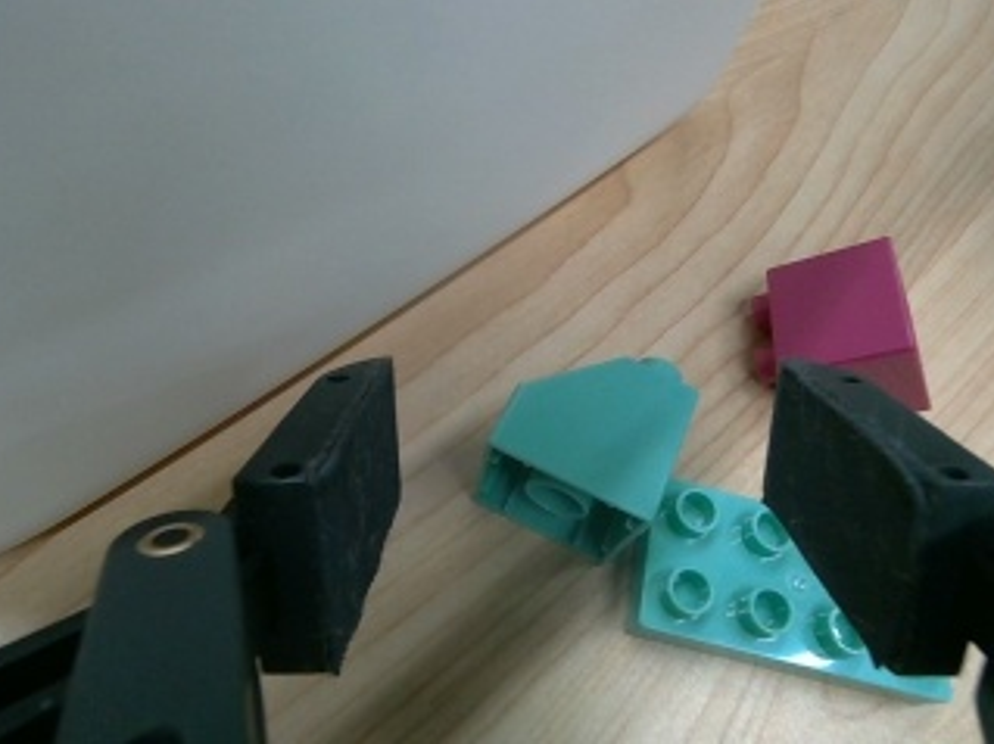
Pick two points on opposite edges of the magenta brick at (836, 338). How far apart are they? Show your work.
Physical span ≈ 3.6 cm
Edges: (752, 358), (910, 322)
Apparent span = √((910 - 752)² + (358 - 322)²) = 162 px
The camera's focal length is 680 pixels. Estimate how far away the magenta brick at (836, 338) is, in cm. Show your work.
Depth = focal length · physical span / apparent span = 680 · 3.6 / 162 = 15.1 cm
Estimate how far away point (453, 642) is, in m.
0.129
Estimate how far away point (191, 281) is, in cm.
9.6
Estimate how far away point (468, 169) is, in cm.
12.8
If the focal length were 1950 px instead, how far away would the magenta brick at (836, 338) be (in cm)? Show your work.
Depth = focal length · physical span / apparent span = 1950 · 3.6 / 162 = 43.3 cm
